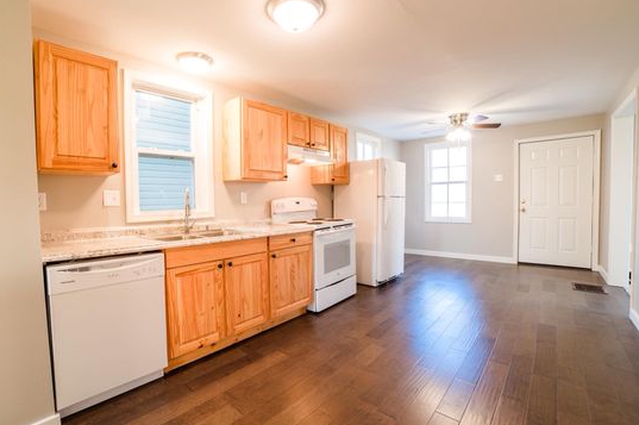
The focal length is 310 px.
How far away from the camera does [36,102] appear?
5.89ft

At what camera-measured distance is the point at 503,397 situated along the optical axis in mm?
1934

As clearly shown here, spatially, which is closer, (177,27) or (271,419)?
(271,419)

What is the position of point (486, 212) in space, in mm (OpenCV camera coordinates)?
(3084, 4, 5860)

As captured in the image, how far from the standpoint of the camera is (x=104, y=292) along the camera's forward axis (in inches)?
69.0

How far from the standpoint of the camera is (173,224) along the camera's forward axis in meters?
2.76

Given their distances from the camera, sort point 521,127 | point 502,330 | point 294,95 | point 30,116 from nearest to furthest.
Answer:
point 30,116, point 502,330, point 294,95, point 521,127

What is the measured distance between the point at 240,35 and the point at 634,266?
13.3ft

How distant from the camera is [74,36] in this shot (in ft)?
7.20

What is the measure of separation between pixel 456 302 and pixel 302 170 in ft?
8.32

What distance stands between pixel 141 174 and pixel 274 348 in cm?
190

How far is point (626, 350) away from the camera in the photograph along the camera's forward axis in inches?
99.0

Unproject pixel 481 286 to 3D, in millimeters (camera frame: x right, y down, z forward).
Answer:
(2190, 1007, 4276)

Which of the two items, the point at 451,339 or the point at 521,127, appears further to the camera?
the point at 521,127

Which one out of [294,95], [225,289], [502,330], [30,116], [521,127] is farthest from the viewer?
[521,127]

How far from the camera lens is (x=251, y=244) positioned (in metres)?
2.64

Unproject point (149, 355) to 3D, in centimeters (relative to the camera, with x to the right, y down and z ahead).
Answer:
(-112, 94, 196)

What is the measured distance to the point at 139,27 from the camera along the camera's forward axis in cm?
213

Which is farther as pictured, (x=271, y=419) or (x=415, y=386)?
(x=415, y=386)

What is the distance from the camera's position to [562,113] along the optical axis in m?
4.84

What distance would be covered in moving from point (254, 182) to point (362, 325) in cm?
195

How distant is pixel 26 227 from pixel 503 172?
6.40 meters

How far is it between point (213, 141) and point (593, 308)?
4.41 meters
